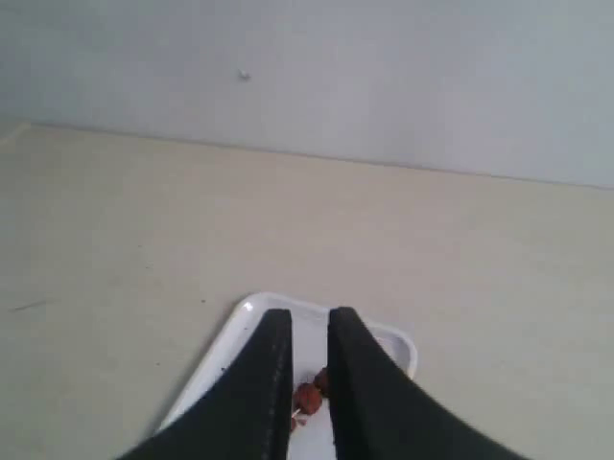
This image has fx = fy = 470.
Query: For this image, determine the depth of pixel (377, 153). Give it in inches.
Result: 26.3 inches.
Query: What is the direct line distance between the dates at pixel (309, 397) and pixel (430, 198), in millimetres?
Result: 310 millimetres.
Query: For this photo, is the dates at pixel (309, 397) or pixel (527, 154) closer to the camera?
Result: The dates at pixel (309, 397).
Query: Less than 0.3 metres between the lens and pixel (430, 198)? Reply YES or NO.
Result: NO.
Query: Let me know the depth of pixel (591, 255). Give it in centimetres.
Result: 51.3 centimetres.
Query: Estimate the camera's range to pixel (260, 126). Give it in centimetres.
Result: 72.2 centimetres.
